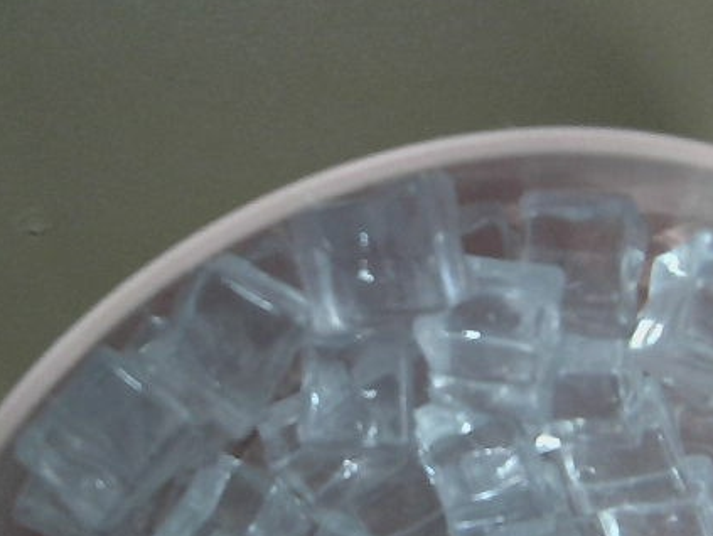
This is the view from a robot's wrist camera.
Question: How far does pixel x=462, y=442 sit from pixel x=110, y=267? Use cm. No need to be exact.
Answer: 10 centimetres.

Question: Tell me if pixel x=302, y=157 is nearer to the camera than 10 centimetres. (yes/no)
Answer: No.

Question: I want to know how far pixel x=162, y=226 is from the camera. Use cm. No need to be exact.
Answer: 20 centimetres.

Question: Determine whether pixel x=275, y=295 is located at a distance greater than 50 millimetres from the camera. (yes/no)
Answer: Yes.

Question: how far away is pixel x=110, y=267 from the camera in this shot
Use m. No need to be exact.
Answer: 0.20 metres.

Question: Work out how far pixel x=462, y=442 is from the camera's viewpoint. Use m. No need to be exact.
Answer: 0.15 metres.

